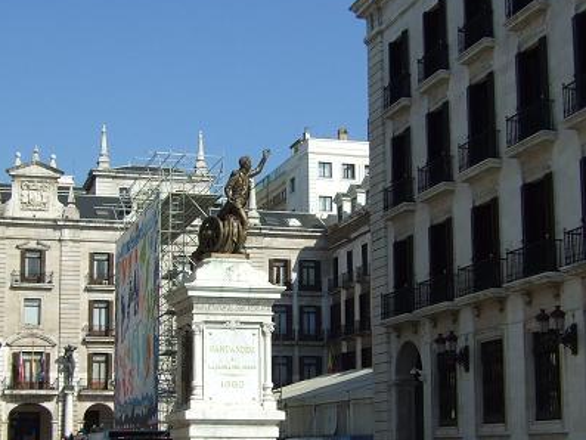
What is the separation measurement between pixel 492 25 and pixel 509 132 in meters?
3.95

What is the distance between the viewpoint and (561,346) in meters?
33.4

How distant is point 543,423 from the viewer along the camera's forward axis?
3404cm

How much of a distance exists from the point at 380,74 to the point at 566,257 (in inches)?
664

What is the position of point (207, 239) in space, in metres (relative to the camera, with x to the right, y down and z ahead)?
(-2.26, 0.53, 30.88)

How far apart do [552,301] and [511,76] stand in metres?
7.70

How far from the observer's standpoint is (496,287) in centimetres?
3695

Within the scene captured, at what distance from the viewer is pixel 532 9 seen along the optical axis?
117 feet

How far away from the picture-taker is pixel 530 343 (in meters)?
35.3

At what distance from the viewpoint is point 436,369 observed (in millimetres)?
41213

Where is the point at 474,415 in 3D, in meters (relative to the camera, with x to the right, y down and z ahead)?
(5.94, 6.39, 38.07)

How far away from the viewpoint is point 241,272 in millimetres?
29693

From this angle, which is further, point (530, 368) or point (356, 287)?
point (356, 287)

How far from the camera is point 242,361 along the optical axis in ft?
96.2

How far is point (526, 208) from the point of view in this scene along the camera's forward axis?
3602cm

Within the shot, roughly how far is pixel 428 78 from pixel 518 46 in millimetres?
6060

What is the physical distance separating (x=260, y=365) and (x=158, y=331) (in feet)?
96.6

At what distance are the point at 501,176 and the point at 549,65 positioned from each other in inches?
165

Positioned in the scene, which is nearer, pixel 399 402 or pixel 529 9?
pixel 529 9

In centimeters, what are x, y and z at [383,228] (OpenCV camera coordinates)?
(355, 33, 4624)

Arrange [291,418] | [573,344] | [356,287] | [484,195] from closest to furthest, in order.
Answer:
[573,344] → [484,195] → [291,418] → [356,287]

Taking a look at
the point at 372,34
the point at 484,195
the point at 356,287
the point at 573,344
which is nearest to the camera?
the point at 573,344

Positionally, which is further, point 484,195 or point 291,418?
point 291,418
